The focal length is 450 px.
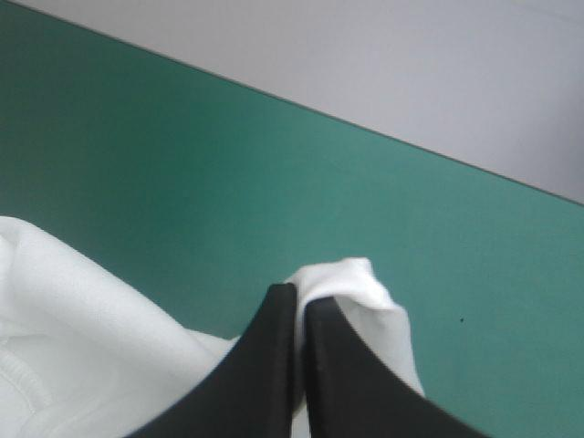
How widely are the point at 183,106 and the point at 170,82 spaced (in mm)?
35

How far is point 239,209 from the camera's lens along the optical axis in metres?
0.372

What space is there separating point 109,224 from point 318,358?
30.6cm

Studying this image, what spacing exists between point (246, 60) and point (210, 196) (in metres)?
0.167

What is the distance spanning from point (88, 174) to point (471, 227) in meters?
0.325

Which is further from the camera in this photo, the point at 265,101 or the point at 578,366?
the point at 265,101

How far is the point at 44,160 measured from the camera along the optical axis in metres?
0.378

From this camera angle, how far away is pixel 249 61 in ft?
1.522

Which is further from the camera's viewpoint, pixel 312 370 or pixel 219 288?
pixel 219 288

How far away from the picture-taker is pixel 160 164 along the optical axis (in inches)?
15.30

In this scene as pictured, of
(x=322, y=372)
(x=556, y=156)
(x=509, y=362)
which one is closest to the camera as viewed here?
(x=322, y=372)

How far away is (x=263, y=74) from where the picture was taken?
17.91 inches

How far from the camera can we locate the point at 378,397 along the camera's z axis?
69 millimetres

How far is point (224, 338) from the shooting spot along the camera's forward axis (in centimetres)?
31.3

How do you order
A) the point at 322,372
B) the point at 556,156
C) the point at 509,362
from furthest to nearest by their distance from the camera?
the point at 556,156 → the point at 509,362 → the point at 322,372

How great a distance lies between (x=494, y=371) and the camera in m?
0.319

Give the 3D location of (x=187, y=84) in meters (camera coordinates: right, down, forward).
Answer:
(-0.102, -0.112, 0.447)

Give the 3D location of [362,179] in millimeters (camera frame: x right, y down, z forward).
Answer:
(64, -16, 403)

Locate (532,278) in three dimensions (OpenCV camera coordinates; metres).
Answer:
(0.194, 0.065, 0.365)

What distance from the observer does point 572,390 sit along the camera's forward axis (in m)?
0.318

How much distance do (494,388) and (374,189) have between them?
6.92 inches

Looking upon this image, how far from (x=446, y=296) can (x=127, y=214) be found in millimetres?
257

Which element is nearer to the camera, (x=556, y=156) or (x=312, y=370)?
(x=312, y=370)
